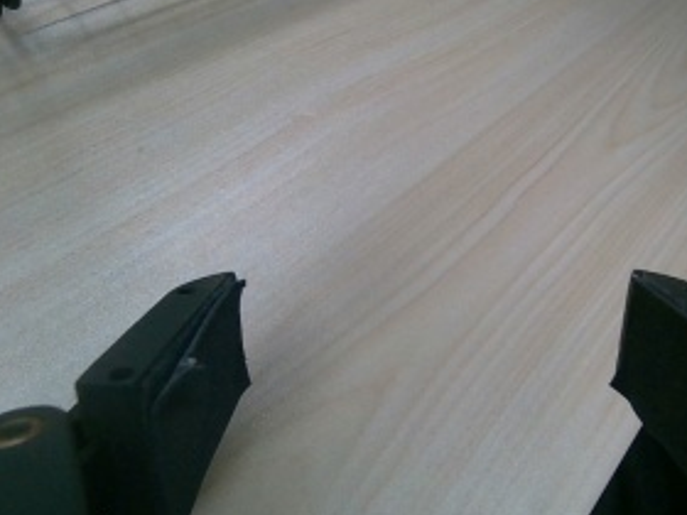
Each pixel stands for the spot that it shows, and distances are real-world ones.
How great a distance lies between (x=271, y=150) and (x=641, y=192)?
0.481 feet

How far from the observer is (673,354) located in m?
0.077

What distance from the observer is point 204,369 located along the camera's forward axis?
0.083 metres

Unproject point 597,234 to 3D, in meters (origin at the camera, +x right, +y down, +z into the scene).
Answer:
(0.093, -0.009, 0.189)

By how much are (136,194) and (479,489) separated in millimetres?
121

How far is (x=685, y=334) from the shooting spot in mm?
75

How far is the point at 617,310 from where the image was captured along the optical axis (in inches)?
7.00

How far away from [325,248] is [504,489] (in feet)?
0.275

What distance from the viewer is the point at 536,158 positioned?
0.193 metres

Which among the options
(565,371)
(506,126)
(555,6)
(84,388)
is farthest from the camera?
(555,6)

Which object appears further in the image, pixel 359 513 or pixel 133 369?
pixel 359 513

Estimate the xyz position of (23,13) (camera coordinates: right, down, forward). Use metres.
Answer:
(-0.087, -0.066, 0.152)

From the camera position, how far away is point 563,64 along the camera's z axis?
21.7 cm

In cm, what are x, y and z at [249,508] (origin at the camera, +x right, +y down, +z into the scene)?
(-2.2, 5.8, 12.4)

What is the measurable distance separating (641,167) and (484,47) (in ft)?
0.265

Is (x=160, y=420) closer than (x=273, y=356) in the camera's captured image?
Yes

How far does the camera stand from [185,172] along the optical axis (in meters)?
0.149

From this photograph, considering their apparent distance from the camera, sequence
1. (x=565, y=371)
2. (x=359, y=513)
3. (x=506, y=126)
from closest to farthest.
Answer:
1. (x=359, y=513)
2. (x=565, y=371)
3. (x=506, y=126)

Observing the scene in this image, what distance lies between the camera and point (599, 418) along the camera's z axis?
6.28 inches

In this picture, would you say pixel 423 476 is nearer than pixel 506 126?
Yes

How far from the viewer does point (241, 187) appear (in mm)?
153

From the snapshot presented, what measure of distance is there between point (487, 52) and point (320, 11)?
6.7 cm

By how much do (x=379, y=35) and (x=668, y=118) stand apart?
0.138 metres
